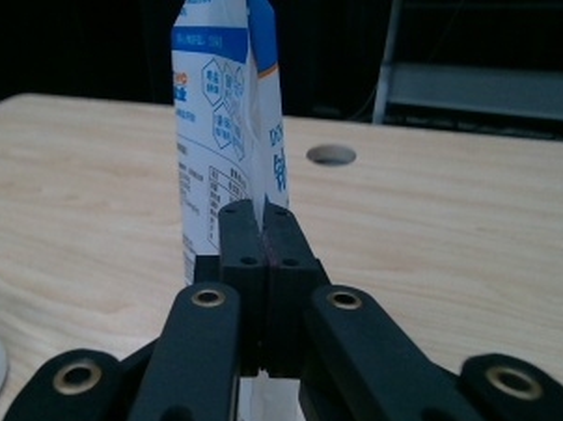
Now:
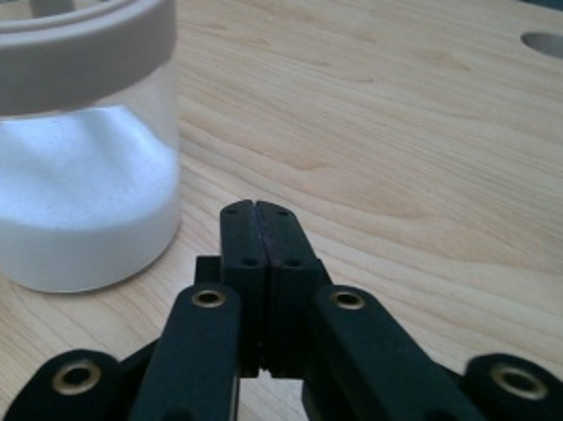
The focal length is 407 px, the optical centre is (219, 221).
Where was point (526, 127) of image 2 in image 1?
hidden
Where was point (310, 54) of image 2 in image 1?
[138, 207]
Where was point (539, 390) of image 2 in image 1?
on the gripper
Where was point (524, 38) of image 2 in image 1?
[309, 154]
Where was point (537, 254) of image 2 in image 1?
hidden
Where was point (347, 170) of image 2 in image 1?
[144, 305]
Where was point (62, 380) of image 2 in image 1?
on the gripper
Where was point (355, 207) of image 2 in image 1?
[142, 336]
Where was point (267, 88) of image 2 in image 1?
[98, 246]
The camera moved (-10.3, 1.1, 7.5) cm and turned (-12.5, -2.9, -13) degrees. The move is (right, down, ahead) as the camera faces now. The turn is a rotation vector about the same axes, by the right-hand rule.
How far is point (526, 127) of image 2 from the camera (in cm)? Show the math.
Same point in image 1: hidden, so can't triangulate
Depth ~ 23.1 cm
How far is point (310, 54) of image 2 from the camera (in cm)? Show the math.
Same point in image 1: (138, 207)
Lens distortion: small
With the camera's turn undone = (138, 207) rotated by (12.5, 2.9, 13) degrees = (172, 101)
Disparity in x = 172 - 310 = -138 px
Pixels from centre = 172 - 219 = -47 px
Depth = (focal length * move right - pixels from centre * move ahead) / disparity = (407 * (-10.3) - (-47) * 7.5) / (-138) = (-4192.1 - (-352.5)) / (-138) = -3839.6 / (-138) = 27.8 cm
